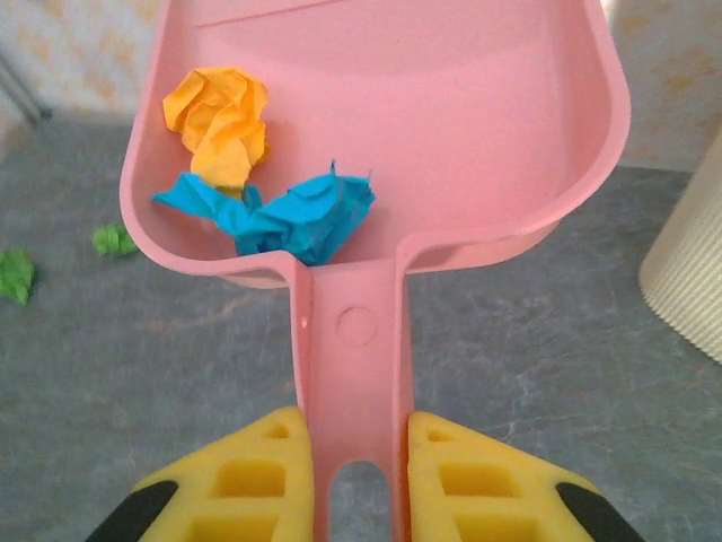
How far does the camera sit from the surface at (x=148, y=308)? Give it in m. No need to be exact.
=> Its depth is about 0.47 m.
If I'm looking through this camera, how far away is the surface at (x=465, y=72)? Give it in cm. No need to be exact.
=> 15 cm.
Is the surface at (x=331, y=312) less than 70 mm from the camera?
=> No
